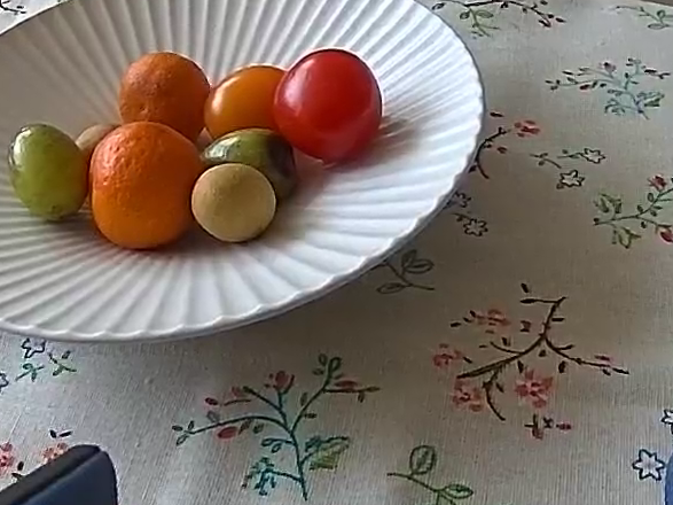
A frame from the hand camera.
**Question:** Would shifting the red tomato at (329, 107) a little to the left in the picture bring it closer to the green fruit at (49, 175) there?
**Answer:** Yes.

**Question:** After turning this image a quarter turn clockwise, is the red tomato at (329, 107) above or below the green fruit at (49, 175)?
**Answer:** Below.

**Question:** If a marble started at the white ridged plate at (17, 273) and rolled straight toward the left edge of the photo, would it cross the photo's centre line?
**Answer:** No.

